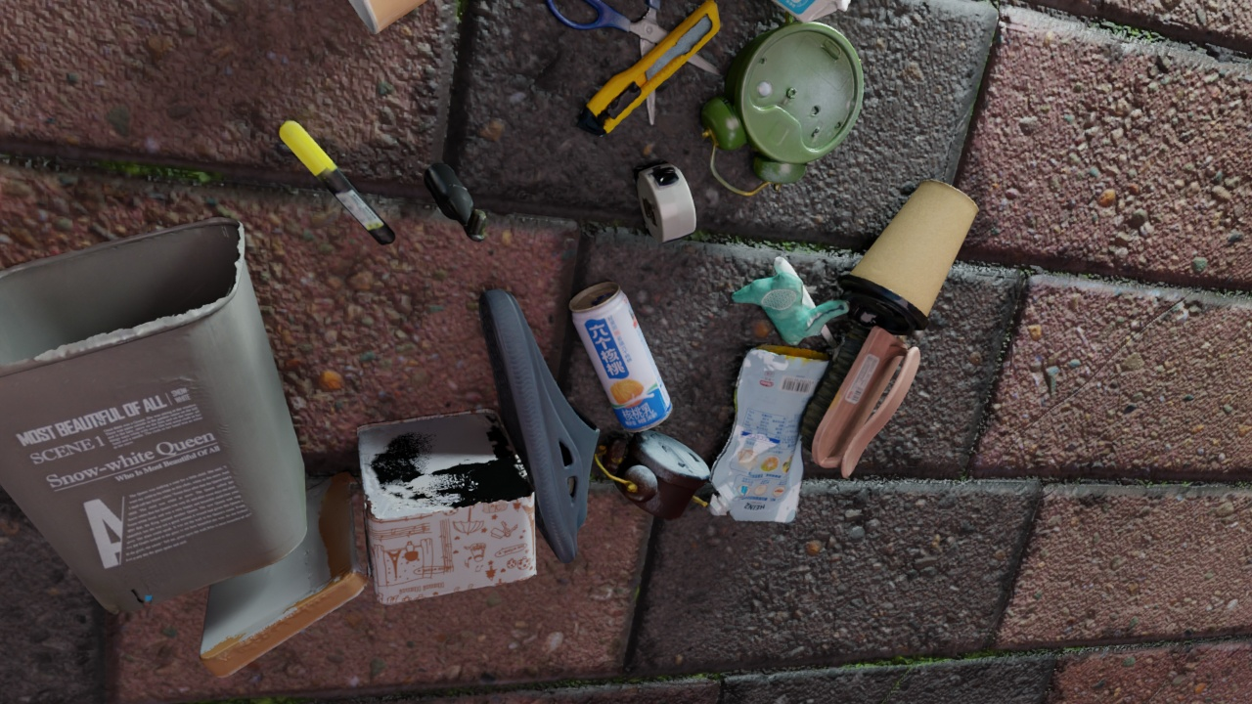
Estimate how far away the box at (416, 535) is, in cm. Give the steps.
Edges: (206, 605), (535, 497)
Actual size across the line of sight ≈ 28.4 cm
Apparent size = √((535 − 206)² + (605 − 497)²) = 346 px
Focal length ≈ 900 px
Distance = focal length × actual size / apparent size = 900 × 28.4 / 346 = 73.9 cm
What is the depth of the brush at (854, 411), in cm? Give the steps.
Edges: (899, 337), (812, 462)
Actual size across the line of sight ≈ 14.9 cm
Apparent size = √((899 − 812)² + (462 − 337)²) = 152 px
Distance = focal length × actual size / apparent size = 900 × 14.9 / 152 = 88.2 cm
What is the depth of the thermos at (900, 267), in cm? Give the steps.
Edges: (937, 180), (871, 326)
Actual size across the line of sight ≈ 15.4 cm
Apparent size = √((937 − 871)² + (326 − 180)²) = 160 px
Distance = focal length × actual size / apparent size = 900 × 15.4 / 160 = 86.6 cm
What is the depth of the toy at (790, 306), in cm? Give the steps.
Edges: (752, 281), (819, 335)
Actual size across the line of sight ≈ 8.3 cm
Apparent size = √((819 − 752)² + (335 − 281)²) = 86 px
Distance = focal length × actual size / apparent size = 900 × 8.3 / 86 = 86.9 cm
